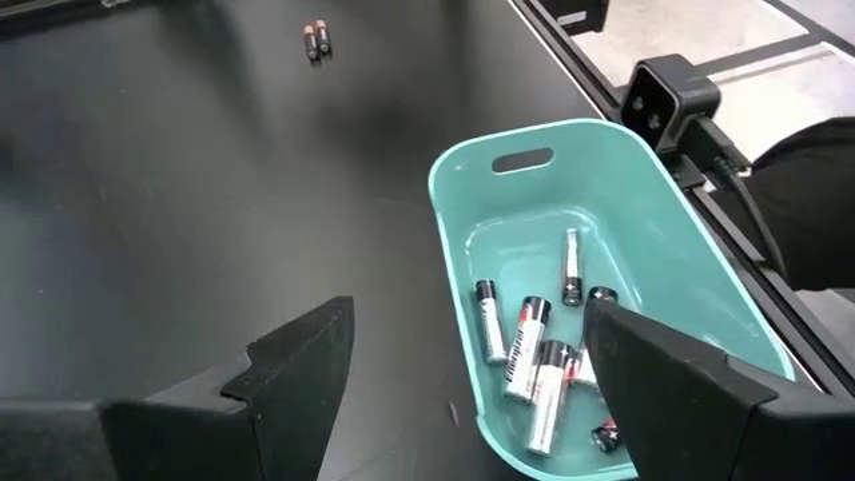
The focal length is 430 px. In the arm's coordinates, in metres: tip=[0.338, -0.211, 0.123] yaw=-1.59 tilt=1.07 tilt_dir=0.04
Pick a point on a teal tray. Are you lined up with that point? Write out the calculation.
Teal tray: at (601, 191)
Where the gripper would land if lowered vertically: (479, 425)
Gap right in the image ≈ 0.075 m
Gap up in the image ≈ 0.119 m
Image right, in the arm's axes = (cos(yaw), sin(yaw)) = (cos(-1.59), sin(-1.59)) = (-0.019, -1.000)
Image up, in the arm's axes = (-sin(yaw), cos(yaw)) = (1.000, -0.019)
Move = gap right * image right + gap up * image up = 0.075 * (-0.019, -1.000) + 0.119 * (1.000, -0.019) = (0.118, -0.077) m
New position = tip + move = (0.338, -0.211) + (0.118, -0.077) = (0.456, -0.288) m
Length of the move = sqrt(0.118^2 + (-0.077)^2) = 0.141 m
Lined up (within 0.02 m)? 0.141 >= 0.02, so no
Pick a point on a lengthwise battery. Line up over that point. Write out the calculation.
Lengthwise battery: at (536, 309)
Where the gripper would land if lowered vertically: (479, 425)
Gap right in the image ≈ 0.031 m
Gap up in the image ≈ 0.060 m
Image right, in the arm's axes = (cos(yaw), sin(yaw)) = (cos(-1.59), sin(-1.59)) = (-0.019, -1.000)
Image up, in the arm's axes = (-sin(yaw), cos(yaw)) = (1.000, -0.019)
Move = gap right * image right + gap up * image up = 0.031 * (-0.019, -1.000) + 0.060 * (1.000, -0.019) = (0.059, -0.032) m
New position = tip + move = (0.338, -0.211) + (0.059, -0.032) = (0.397, -0.243) m
Length of the move = sqrt(0.059^2 + (-0.032)^2) = 0.067 m
Lined up already (within 0.02 m)? 0.067 >= 0.02, so no
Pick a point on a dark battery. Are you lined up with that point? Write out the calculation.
Dark battery: at (604, 434)
Where the gripper would land if lowered vertically: (479, 425)
Gap right in the image ≈ 0.053 m
Gap up in the image ≈ 0.003 m
Image right, in the arm's axes = (cos(yaw), sin(yaw)) = (cos(-1.59), sin(-1.59)) = (-0.019, -1.000)
Image up, in the arm's axes = (-sin(yaw), cos(yaw)) = (1.000, -0.019)
Move = gap right * image right + gap up * image up = 0.053 * (-0.019, -1.000) + 0.003 * (1.000, -0.019) = (0.002, -0.053) m
New position = tip + move = (0.338, -0.211) + (0.002, -0.053) = (0.340, -0.264) m
Length of the move = sqrt(0.002^2 + (-0.053)^2) = 0.053 m
Lined up (within 0.02 m)? 0.053 >= 0.02, so no
